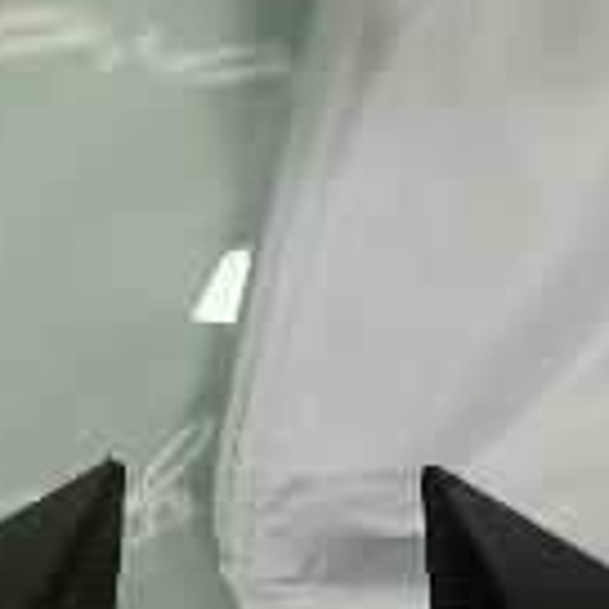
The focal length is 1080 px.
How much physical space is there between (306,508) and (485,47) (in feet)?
0.44

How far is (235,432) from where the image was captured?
0.26m

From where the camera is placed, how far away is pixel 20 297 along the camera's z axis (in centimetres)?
21.6

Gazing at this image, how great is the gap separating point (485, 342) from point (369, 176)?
0.07 meters

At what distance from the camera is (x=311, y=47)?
0.658 feet

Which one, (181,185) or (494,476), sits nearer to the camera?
(181,185)

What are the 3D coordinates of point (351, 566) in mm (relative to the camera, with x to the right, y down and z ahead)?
(14, 77, 315)

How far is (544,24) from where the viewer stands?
214 mm

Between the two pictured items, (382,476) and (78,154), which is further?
(382,476)

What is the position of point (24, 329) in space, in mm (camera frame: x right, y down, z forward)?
(-58, 5, 221)

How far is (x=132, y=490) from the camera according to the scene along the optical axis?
262 mm

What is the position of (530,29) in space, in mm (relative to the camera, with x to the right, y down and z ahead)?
(44, -54, 214)

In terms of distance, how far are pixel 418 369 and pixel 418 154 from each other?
65 mm

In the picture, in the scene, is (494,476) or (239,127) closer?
(239,127)

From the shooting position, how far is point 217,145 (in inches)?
8.18

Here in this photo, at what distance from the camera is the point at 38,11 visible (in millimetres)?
179

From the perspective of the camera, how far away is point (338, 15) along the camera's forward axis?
0.649 feet

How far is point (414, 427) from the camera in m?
0.28

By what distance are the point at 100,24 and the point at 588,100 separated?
0.11 m

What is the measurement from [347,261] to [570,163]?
0.179ft

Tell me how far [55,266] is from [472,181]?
0.09m
